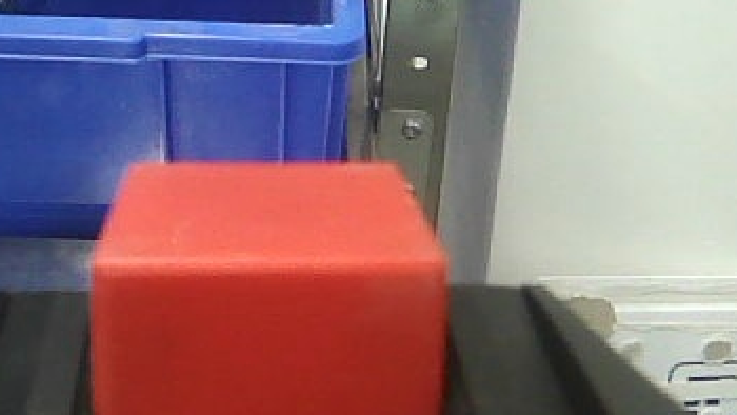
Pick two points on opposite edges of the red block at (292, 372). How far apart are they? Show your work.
Actual size ≈ 3.2 cm
Edge pixels: (93, 372), (443, 372)
Size in pixels = 443 - 93 = 350 px
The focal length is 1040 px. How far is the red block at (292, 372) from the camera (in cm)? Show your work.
Depth = focal length · actual size / size in pixels = 1040 · 3.2 / 350 = 9.5 cm
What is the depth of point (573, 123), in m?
0.771
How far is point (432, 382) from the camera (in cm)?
9.6
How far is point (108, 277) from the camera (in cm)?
8.8
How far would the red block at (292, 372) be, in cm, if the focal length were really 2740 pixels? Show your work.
Depth = focal length · actual size / size in pixels = 2740 · 3.2 / 350 = 25.1 cm
